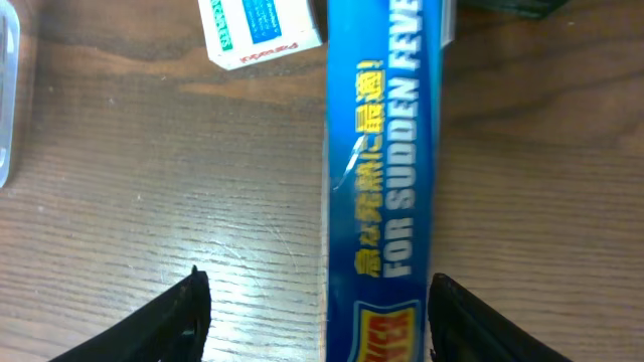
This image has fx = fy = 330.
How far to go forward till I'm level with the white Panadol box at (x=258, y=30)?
8.7 centimeters
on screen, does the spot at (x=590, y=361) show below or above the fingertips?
Below
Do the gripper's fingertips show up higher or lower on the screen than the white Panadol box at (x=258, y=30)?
Lower
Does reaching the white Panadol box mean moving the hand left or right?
Left
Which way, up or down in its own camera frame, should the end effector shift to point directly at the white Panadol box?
Up
